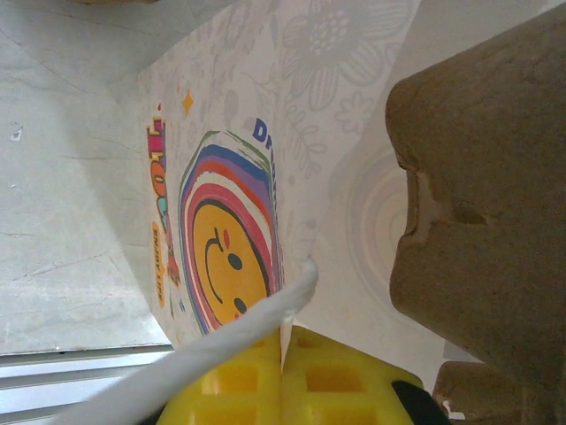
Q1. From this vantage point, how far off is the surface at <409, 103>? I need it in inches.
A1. About 2.9 in.

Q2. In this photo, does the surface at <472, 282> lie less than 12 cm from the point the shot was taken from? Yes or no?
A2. Yes.

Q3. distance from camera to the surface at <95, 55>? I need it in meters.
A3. About 0.256 m.

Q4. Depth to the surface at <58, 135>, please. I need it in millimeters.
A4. About 252 mm.

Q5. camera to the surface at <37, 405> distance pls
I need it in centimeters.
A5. About 27.8 cm.

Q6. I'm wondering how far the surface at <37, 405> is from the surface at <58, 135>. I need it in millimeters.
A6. About 217 mm.

